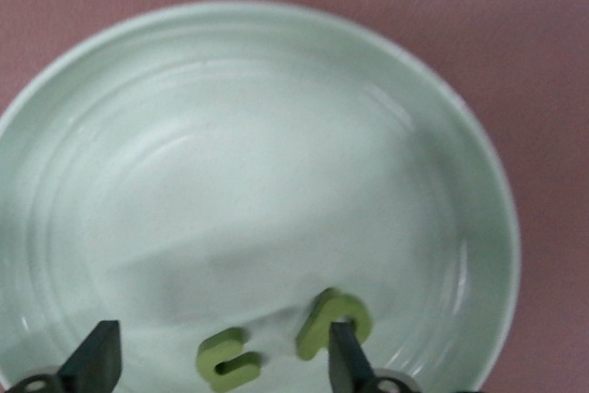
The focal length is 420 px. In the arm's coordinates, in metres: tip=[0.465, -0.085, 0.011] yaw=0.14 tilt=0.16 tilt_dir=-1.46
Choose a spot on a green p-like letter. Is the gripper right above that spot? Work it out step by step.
Green p-like letter: pixel (223, 368)
Where the gripper would land: (225, 334)
Offset right in the image: about -0.001 m
Offset up in the image: about -0.017 m
Image right, in the arm's axes = (cos(yaw), sin(yaw)) = (cos(0.14), sin(0.14)) = (0.990, 0.140)
Image up, in the arm's axes = (-sin(yaw), cos(yaw)) = (-0.140, 0.990)
Move = offset right * image right + offset up * image up = -0.001 * (0.990, 0.140) + (-0.017) * (-0.140, 0.990) = (0.001, -0.017) m
Target = tip + move = (0.465, -0.085) + (0.001, -0.017) = (0.466, -0.102) m
Distance to move = sqrt(0.001^2 + (-0.017)^2) = 0.017 m
Lined up (within 0.02 m)? 0.017 < 0.02, so yes
